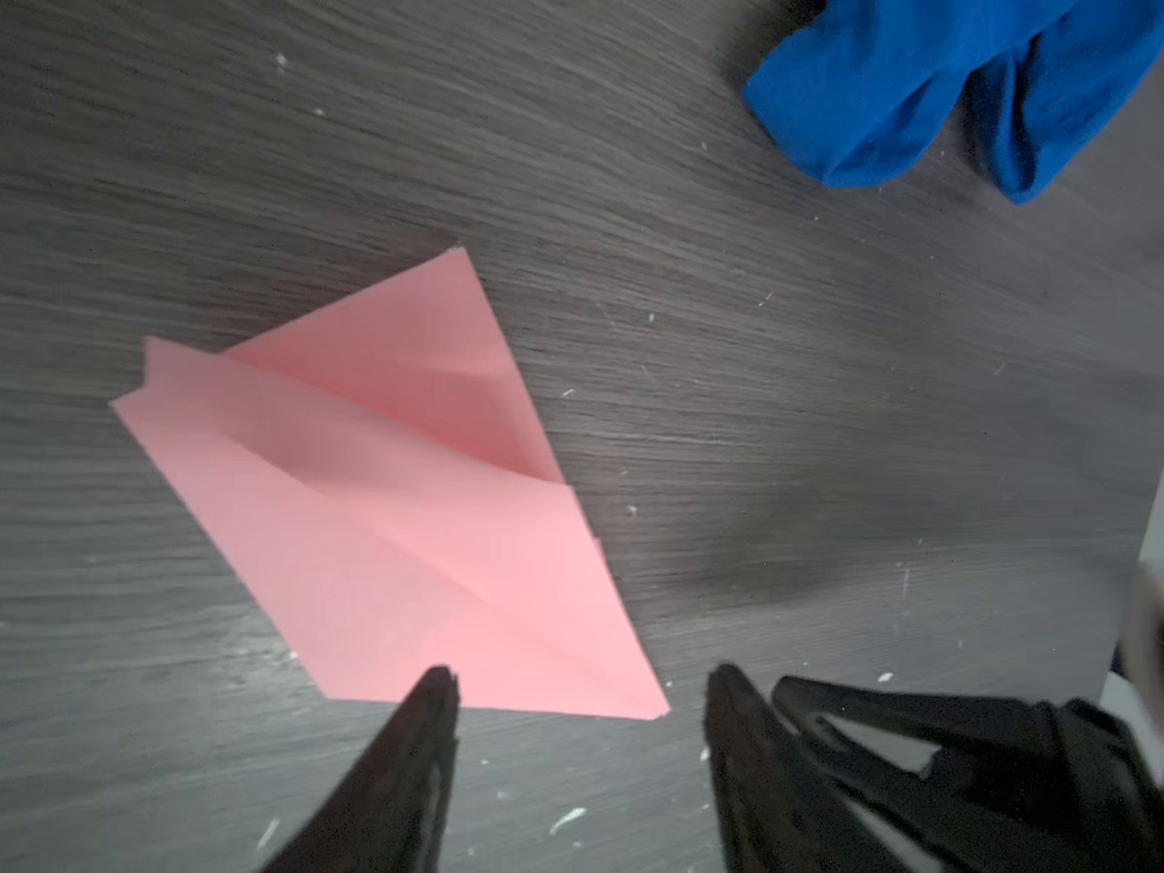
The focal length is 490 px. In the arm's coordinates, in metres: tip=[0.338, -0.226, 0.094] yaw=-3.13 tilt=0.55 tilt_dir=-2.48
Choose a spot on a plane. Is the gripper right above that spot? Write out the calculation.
Plane: at (391, 513)
Spot straight below the gripper: (464, 545)
Gap right in the image: about -0.023 m
Gap up in the image: about 0.013 m
Image right, in the arm's axes = (cos(yaw), sin(yaw)) = (cos(-3.13), sin(-3.13)) = (-1.000, -0.012)
Image up, in the arm's axes = (-sin(yaw), cos(yaw)) = (0.012, -1.000)
Move = gap right * image right + gap up * image up = -0.023 * (-1.000, -0.012) + 0.013 * (0.012, -1.000) = (0.023, -0.013) m
New position = tip + move = (0.338, -0.226) + (0.023, -0.013) = (0.361, -0.239) m
Distance to move = sqrt(0.023^2 + (-0.013)^2) = 0.026 m
Lined up (within 0.02 m)? 0.026 >= 0.02, so no
